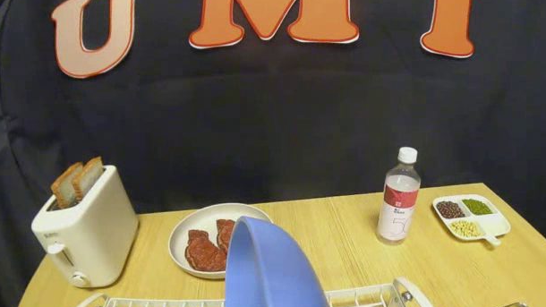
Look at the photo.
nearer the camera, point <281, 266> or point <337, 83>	Point <281, 266>.
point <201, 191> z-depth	717 mm.
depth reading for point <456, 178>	692 mm.
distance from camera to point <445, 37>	547 mm.
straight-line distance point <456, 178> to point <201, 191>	683 mm.
